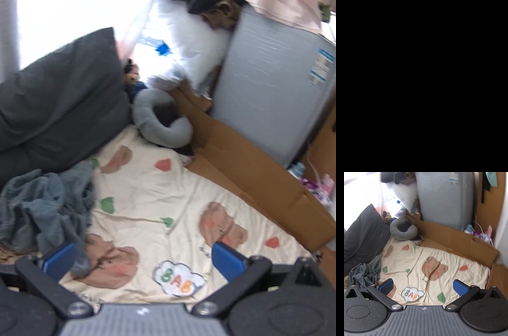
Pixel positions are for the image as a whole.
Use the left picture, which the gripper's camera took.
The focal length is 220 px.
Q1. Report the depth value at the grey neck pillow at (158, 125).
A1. 88 centimetres

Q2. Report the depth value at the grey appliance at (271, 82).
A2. 76 centimetres

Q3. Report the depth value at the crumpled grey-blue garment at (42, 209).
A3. 50 centimetres

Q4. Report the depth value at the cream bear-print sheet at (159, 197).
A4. 81 centimetres

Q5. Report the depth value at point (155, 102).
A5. 93 centimetres

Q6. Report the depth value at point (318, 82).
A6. 63 centimetres

